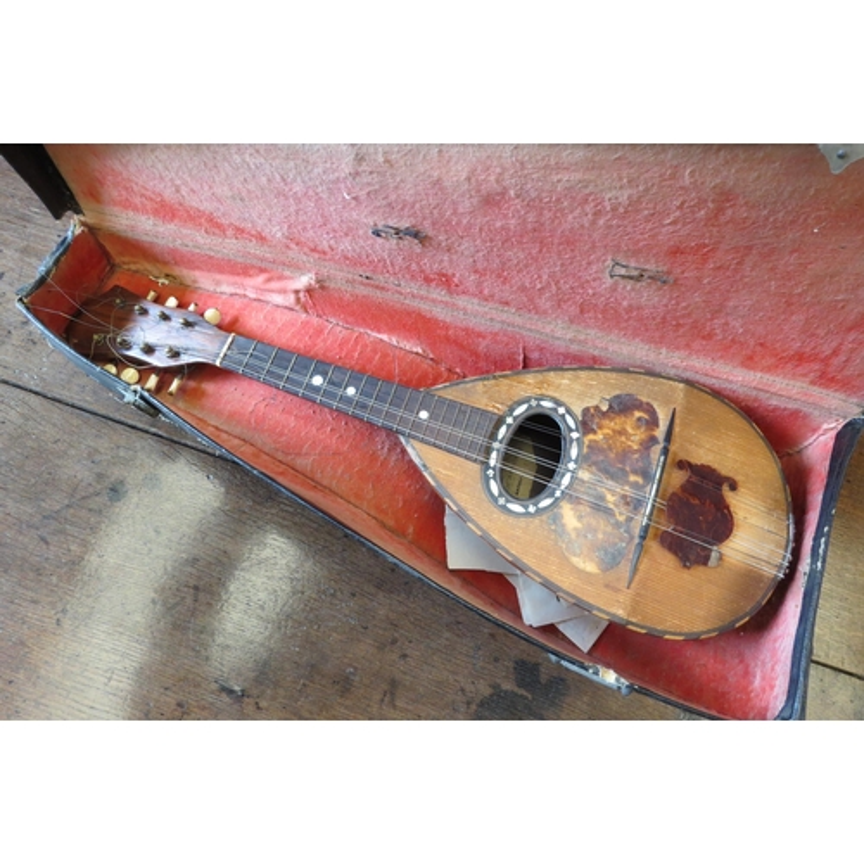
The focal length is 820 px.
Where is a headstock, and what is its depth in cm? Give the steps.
Position in the image: (144, 332)
Edges: (69, 327), (225, 339)
Apparent size = √((225 - 69)² + (339 - 327)²) = 156 px
Physical size ≈ 12.8 cm
Distance = focal length × physical size / apparent size = 820 × 12.8 / 156 = 67.3 cm
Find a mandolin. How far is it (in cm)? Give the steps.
Position in the image: (545, 463)
Edges: (83, 308), (788, 557)
Apparent size = √((788 - 83)² + (557 - 308)²) = 748 px
Physical size ≈ 56.5 cm
Distance = focal length × physical size / apparent size = 820 × 56.5 / 748 = 61.9 cm
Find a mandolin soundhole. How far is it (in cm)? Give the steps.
Position in the image: (533, 457)
Edges: (510, 512), (555, 400)
Apparent size = √((555 - 510)² + (512 - 400)²) = 121 px
Physical size ≈ 9.4 cm
Distance = focal length × physical size / apparent size = 820 × 9.4 / 121 = 63.7 cm
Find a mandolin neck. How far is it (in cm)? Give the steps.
Position in the image: (365, 398)
Edges: (223, 349), (489, 439)
Apparent size = √((489 - 223)² + (439 - 349)²) = 281 px
Physical size ≈ 22.0 cm
Distance = focal length × physical size / apparent size = 820 × 22.0 / 281 = 64.2 cm
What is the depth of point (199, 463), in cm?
69.9
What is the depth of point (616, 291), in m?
0.60
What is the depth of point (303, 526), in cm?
68.6
